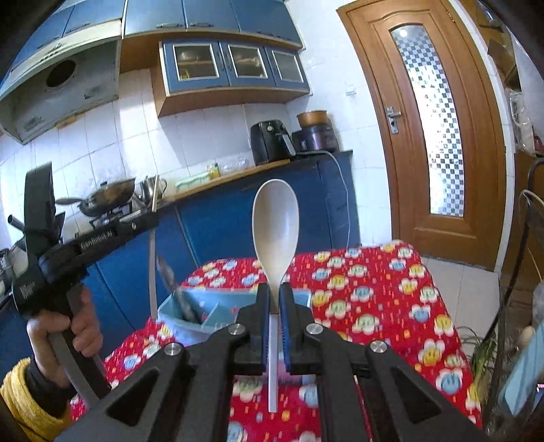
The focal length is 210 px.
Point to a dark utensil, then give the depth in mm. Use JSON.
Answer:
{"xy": [177, 292], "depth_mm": 263}

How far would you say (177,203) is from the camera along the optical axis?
72.7 centimetres

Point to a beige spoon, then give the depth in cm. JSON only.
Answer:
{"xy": [275, 224], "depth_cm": 13.6}

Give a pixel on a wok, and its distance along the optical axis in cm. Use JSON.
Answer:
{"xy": [109, 201], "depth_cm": 67.7}

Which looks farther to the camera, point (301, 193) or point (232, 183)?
point (301, 193)

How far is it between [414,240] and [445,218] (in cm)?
29.3

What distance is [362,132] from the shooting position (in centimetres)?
123.1

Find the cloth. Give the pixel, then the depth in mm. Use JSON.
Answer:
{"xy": [374, 299], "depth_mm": 302}

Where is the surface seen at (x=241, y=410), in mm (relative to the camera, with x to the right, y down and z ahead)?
(-36, 205, 180)

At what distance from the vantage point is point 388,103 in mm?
983

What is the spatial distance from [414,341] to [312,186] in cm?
107.0

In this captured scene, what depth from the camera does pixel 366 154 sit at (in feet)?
4.218

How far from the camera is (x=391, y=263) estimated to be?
1.242 feet

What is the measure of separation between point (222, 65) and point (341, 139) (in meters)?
0.983

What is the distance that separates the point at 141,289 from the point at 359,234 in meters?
1.559

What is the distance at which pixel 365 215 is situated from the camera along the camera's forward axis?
1.506 meters

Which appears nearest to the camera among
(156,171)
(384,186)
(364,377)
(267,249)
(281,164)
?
(364,377)

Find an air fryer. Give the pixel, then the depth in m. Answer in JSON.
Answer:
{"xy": [270, 143], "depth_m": 1.174}

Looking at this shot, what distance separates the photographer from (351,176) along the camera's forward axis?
143.6 centimetres

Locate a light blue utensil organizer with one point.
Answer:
[190, 320]

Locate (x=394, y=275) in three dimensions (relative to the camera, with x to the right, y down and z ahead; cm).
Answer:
(22.9, 7.4, 34.1)

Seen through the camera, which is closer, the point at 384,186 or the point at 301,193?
the point at 301,193

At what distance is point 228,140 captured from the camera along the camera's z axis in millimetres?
1326
